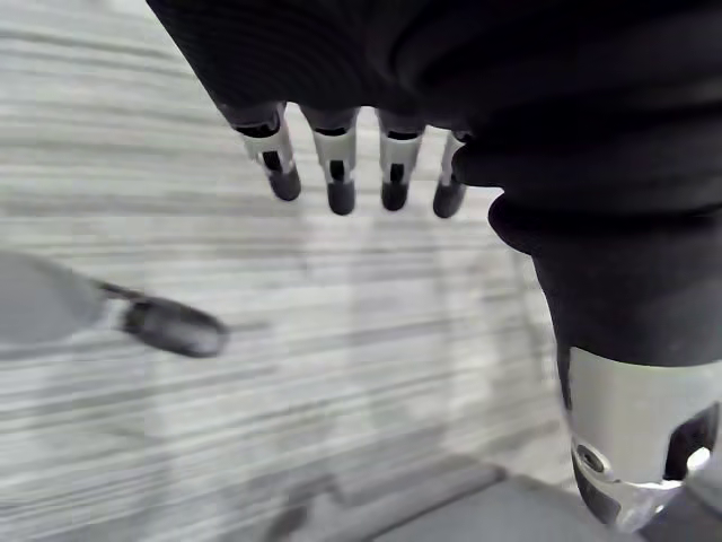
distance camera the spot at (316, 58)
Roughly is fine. 7 centimeters
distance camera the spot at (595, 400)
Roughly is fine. 7 centimeters
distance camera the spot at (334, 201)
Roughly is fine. 19 centimeters
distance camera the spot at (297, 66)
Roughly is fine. 7 centimeters
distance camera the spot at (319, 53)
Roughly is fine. 6 centimeters
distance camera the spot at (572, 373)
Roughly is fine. 7 centimeters
